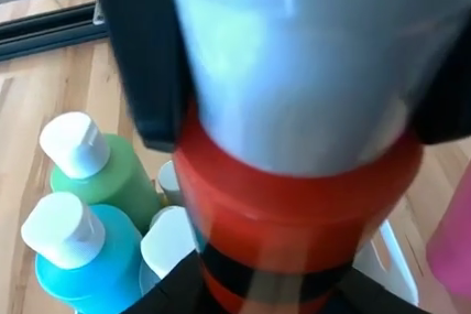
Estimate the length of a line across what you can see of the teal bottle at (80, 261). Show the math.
Physical size ~ 4.8 cm
Opposite edges: (58, 298), (114, 207)
Apparent size = sqrt((114 - 58)**2 + (298 - 207)**2) = 107 px
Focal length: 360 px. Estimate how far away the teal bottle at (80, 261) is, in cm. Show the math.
Depth = focal length * physical size / apparent size = 360 * 4.8 / 107 = 16.1 cm
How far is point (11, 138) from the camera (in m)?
0.431
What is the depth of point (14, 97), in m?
0.475
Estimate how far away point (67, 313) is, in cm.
29.8
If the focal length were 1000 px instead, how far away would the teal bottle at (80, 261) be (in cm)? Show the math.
Depth = focal length * physical size / apparent size = 1000 * 4.8 / 107 = 44.9 cm
